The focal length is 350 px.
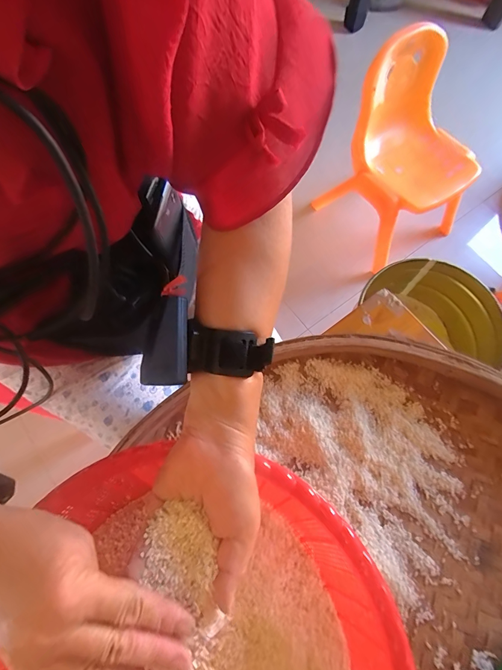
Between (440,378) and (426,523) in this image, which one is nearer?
(426,523)

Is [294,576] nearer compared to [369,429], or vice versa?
[294,576]

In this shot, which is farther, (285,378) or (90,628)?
(285,378)

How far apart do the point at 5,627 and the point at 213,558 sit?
0.427 feet

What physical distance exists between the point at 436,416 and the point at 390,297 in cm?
17.0

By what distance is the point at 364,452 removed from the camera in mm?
413

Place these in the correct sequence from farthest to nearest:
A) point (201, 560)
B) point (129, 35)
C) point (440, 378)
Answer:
1. point (440, 378)
2. point (201, 560)
3. point (129, 35)

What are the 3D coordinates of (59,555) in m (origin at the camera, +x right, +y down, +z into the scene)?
(-0.123, 0.142, 0.224)

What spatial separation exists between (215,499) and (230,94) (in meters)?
0.268

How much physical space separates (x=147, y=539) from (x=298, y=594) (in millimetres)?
184

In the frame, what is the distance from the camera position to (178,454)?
26.9 centimetres

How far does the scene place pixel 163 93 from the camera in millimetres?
165

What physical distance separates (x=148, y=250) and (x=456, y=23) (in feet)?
7.715

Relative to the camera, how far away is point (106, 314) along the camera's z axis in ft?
1.206

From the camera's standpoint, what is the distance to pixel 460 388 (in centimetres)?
43.9

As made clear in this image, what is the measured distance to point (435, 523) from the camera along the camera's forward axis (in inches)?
15.63

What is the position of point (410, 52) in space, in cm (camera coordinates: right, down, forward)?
(39.3, -69.7, 85.7)

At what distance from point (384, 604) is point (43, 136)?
1.207ft

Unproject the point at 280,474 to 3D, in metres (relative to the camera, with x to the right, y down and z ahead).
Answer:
(0.026, 0.120, 0.300)

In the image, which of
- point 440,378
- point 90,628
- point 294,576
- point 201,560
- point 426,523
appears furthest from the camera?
point 440,378

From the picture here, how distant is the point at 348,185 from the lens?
40.90 inches

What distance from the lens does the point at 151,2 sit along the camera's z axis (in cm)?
13.8

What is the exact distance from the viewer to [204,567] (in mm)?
256
